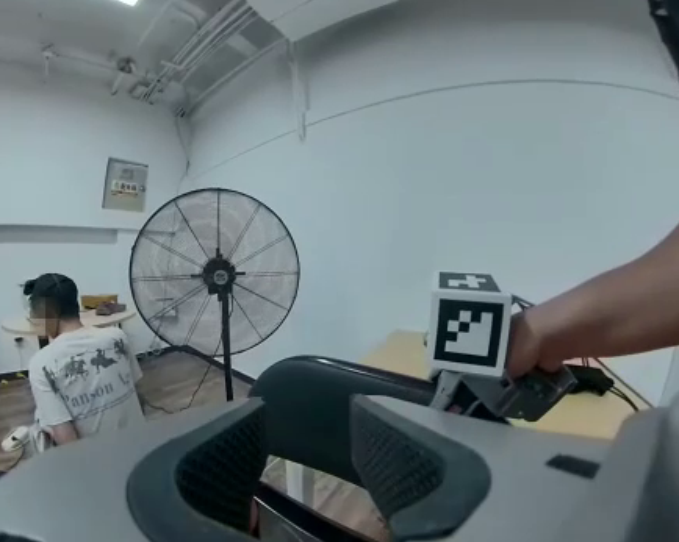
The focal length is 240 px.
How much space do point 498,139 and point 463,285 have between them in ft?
4.649

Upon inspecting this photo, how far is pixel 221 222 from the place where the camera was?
991mm

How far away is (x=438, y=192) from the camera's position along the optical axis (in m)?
1.274

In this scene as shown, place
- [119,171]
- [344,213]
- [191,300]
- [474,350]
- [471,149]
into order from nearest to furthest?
[474,350]
[191,300]
[471,149]
[344,213]
[119,171]

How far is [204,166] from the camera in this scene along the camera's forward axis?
2321mm

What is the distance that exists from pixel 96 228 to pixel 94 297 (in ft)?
3.167

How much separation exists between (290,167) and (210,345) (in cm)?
142.6

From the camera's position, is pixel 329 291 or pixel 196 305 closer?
pixel 196 305

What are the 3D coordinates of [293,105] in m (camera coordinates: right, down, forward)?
(-0.349, -1.396, 1.727)

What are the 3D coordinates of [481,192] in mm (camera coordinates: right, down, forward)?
(767, -428, 1170)

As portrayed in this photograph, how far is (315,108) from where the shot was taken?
164.2 centimetres

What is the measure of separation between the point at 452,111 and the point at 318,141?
3.035 feet

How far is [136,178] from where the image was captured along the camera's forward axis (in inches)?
78.36

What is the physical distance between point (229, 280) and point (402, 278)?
960 millimetres

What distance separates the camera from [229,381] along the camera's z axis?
1102 mm

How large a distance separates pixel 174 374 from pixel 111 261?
4.615 feet

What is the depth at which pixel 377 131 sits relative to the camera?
1426mm

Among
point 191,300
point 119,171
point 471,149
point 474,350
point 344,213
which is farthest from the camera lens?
point 119,171

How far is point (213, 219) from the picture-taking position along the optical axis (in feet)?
3.181

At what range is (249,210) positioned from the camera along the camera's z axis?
41.14 inches

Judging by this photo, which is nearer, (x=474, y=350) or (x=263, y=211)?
(x=474, y=350)

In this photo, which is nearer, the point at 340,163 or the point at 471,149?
the point at 471,149

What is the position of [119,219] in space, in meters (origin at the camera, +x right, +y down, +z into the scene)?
(-2.319, -0.616, 1.857)
